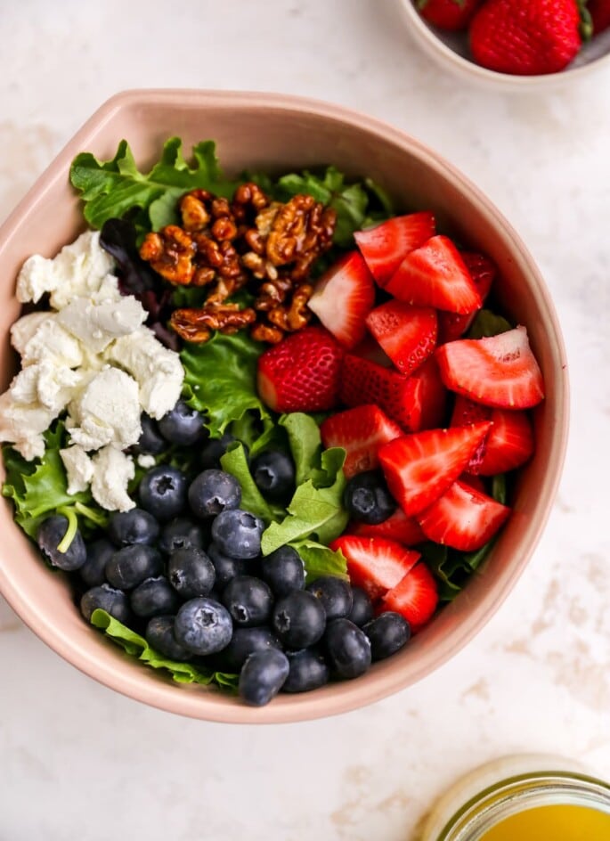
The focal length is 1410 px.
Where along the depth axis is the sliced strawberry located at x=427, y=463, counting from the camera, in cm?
About 40.7 centimeters.

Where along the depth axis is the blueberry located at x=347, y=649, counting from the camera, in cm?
About 39.5 centimeters.

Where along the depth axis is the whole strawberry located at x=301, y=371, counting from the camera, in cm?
About 42.6 centimeters.

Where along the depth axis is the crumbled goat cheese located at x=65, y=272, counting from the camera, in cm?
About 42.2 centimeters.

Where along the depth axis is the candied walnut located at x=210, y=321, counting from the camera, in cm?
About 42.5 centimeters.

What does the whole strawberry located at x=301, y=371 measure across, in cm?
About 2.6 centimeters.

